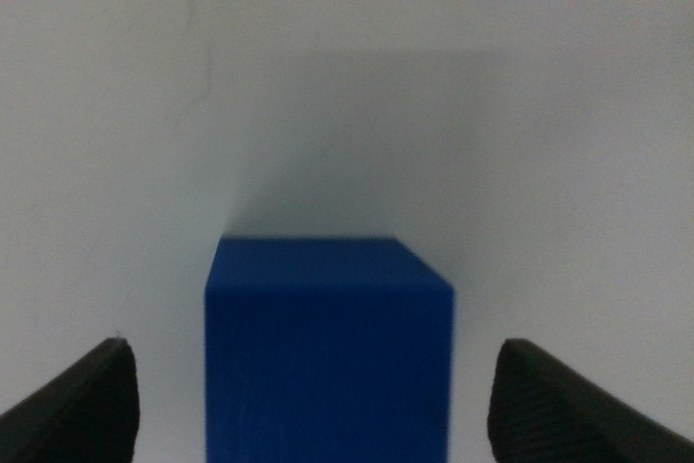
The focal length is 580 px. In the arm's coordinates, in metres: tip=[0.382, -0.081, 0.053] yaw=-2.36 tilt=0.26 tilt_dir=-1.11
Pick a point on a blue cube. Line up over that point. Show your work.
Blue cube: pixel (329, 309)
Where the gripper would land: (310, 391)
Gap right in the picture ≈ 0.003 m
Gap up in the picture ≈ 0.018 m
Picture right, in the arm's axes = (cos(yaw), sin(yaw)) = (cos(-2.36), sin(-2.36)) = (-0.710, -0.704)
Picture up, in the arm's axes = (-sin(yaw), cos(yaw)) = (0.704, -0.710)
Move = gap right × picture right + gap up × picture up = 0.003 × (-0.710, -0.704) + 0.018 × (0.704, -0.710) = (0.011, -0.015) m
New position = tip + move = (0.382, -0.081) + (0.011, -0.015) = (0.393, -0.096) m
Distance to move = √(0.011² + (-0.015)²) = 0.019 m
Already lined up (within 0.02 m)? 0.019 < 0.02, so yes
